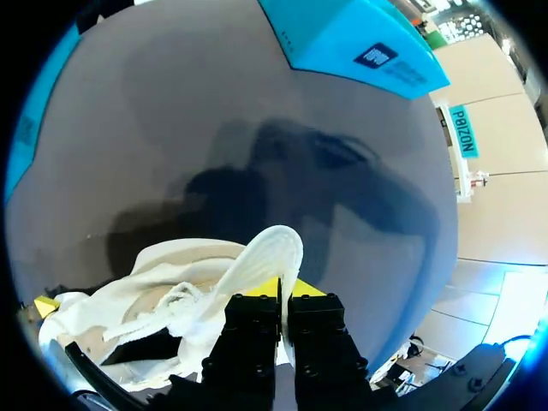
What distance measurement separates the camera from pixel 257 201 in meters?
0.17

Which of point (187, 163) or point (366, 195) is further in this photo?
point (366, 195)

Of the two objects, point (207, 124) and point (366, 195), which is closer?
point (207, 124)

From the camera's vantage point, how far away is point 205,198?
5.77 inches

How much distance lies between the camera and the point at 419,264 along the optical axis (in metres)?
0.30

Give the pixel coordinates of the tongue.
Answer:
(270,252)

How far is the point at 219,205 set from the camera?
0.498 feet

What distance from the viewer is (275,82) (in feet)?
0.57

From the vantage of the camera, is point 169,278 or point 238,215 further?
point 238,215

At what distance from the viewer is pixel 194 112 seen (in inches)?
5.49

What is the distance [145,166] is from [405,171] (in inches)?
14.93

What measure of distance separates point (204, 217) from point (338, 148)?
0.17m

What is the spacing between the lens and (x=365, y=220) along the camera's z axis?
22.4 centimetres

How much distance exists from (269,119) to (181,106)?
0.307 feet

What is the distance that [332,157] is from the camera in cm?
20.2

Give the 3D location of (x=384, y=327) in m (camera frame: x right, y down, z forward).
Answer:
(0.191, 0.229, 0.259)

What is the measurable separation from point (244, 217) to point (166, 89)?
16.2 cm

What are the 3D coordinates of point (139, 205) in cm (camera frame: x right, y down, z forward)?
(-13.0, -0.5, 12.0)
